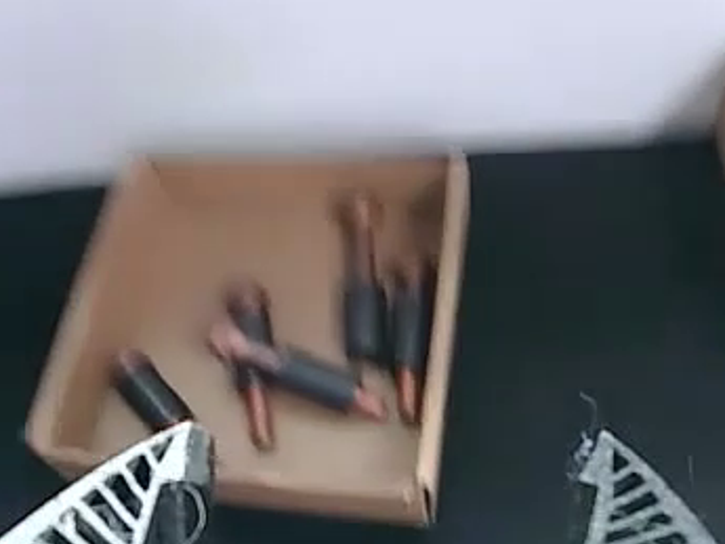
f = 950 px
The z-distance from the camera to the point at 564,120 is 47 centimeters.
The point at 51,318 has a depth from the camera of 46 centimeters.
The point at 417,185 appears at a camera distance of 46 centimeters.
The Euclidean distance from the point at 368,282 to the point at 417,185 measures 6 centimeters.
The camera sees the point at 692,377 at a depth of 40 centimeters.
